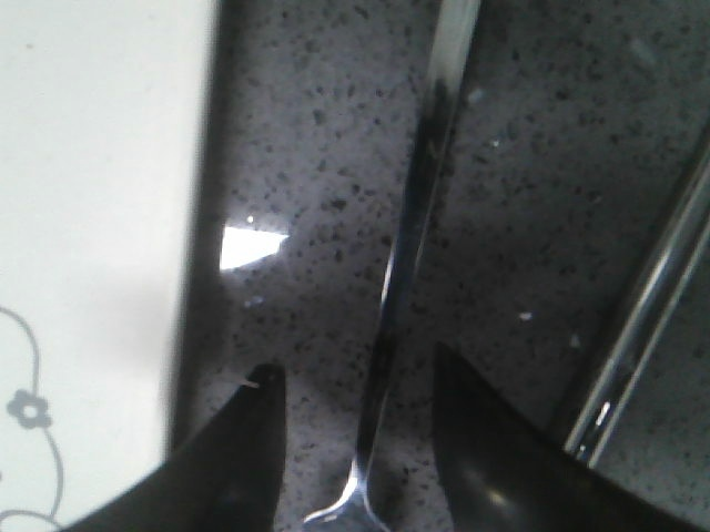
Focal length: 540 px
Compute the distance along the gripper's forward axis from the finger tips to the thin shiny utensil handle near (592,405). Use cm.
Answer: 2.0 centimetres.
up or down in the cam view to aim at the thin shiny utensil handle near (592,405)
(a) down
(b) up
Answer: a
From the jaws, how far left or right is the thin shiny utensil handle near (592,405)?
(a) 5.8 centimetres to the right
(b) 5.8 centimetres to the left
Answer: a
